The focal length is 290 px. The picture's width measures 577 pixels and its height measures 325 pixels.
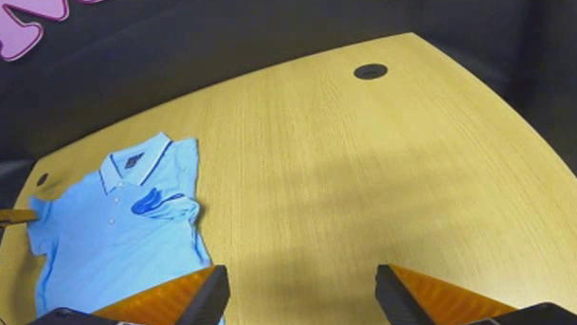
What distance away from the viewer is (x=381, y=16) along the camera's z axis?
481 mm

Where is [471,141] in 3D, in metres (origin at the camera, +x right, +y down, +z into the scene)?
(0.231, -0.032, 0.308)

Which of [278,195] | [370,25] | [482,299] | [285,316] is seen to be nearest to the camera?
[482,299]

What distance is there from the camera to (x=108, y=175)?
462 mm

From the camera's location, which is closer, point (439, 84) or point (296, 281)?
point (296, 281)

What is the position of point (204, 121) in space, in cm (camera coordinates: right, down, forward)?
(-15.2, -8.4, 49.9)

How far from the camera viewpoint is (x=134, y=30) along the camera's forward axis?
406mm

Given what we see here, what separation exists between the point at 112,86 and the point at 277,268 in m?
0.543

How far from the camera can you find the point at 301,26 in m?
0.498

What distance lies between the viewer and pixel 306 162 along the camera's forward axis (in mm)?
365

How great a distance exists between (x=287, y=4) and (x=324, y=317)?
21.23 inches

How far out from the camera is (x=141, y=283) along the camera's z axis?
28.8cm

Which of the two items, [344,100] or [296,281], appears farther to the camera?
[344,100]

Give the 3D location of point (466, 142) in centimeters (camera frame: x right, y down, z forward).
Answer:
(22.4, -3.0, 30.9)

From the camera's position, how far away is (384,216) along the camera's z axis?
0.282m

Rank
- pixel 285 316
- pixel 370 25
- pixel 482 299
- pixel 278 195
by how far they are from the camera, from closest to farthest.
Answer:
pixel 482 299 < pixel 285 316 < pixel 278 195 < pixel 370 25

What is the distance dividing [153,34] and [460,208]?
566 millimetres

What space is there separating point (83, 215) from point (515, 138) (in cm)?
70.4

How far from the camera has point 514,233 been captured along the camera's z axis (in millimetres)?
212

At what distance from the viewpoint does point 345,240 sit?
0.911 ft

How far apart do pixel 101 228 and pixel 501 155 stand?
585 mm

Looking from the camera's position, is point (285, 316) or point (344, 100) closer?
point (285, 316)

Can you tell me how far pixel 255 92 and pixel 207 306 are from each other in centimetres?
46.6
